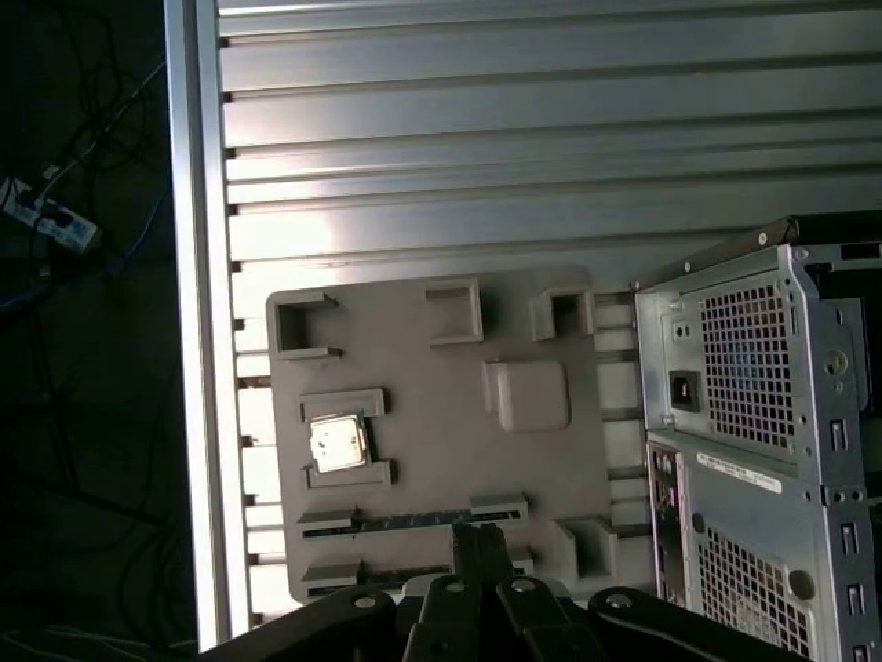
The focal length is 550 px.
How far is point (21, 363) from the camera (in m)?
1.169
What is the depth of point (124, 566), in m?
1.169
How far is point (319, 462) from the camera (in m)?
0.347
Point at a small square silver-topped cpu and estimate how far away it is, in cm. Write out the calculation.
Location: (338, 444)
Edges: (310, 447), (366, 436)
Size in the image = sqrt((366 - 310)^2 + (447 - 436)^2) = 57 px
Real size: about 3.6 cm
Distance from the camera = focal length * real size / size in the image = 550 * 3.6 / 57 = 34.7 cm
